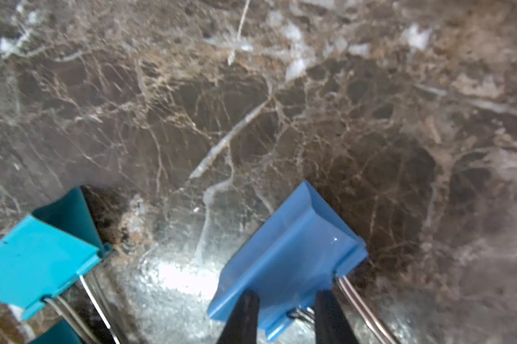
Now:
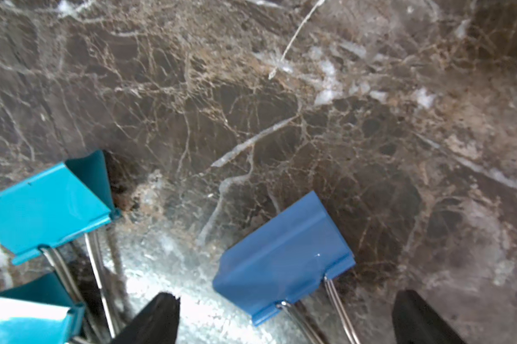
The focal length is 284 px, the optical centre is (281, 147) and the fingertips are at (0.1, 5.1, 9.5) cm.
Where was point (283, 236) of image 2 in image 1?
[280, 239]
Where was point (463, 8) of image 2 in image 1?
out of view
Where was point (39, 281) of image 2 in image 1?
[54, 329]
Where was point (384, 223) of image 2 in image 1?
[395, 199]
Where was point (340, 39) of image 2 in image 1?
out of view
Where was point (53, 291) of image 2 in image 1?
[66, 338]
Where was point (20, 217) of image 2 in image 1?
[12, 275]
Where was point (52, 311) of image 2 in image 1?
out of view
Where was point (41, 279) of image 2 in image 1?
[55, 327]
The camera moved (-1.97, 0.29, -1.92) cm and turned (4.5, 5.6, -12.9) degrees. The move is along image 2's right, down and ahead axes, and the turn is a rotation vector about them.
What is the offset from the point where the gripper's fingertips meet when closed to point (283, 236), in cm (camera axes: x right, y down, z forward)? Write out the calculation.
Same point in image 1: (280, 239)
Lens distortion: small
Corrected for the turn = (280, 239) rotated by (-4.5, -5.6, 12.9) degrees = (228, 259)
Disparity in x = 228 - 283 = -55 px
Pixels from centre = 228 - 281 = -53 px
Depth = (focal length * move right - pixels from centre * move ahead) / disparity = (284 * (-1.97) - (-53) * (-1.92)) / (-55) = (-559.48 - 101.76) / (-55) = -661.24 / (-55) = 12.0 cm
Right of the camera ≈ 0.1 cm
Down from the camera ≈ 3.5 cm
From the fingertips = (right, down, depth) - fingertips = (0.1, 3.5, 12.0) - (0.1, 5.1, 9.5) = (0.0, -1.6, 2.5) cm
Between the fingers? no
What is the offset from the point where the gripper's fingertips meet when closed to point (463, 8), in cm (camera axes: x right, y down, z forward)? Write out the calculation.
Same point in image 1: out of view, so can't triangulate
Depth ≈ 12.6 cm
Right of the camera ≈ 8.1 cm
Down from the camera ≈ -5.8 cm
From the fingertips = (right, down, depth) - fingertips = (8.1, -5.8, 12.6) - (0.1, 5.1, 9.5) = (8.0, -10.9, 3.1) cm
Between the fingers? no
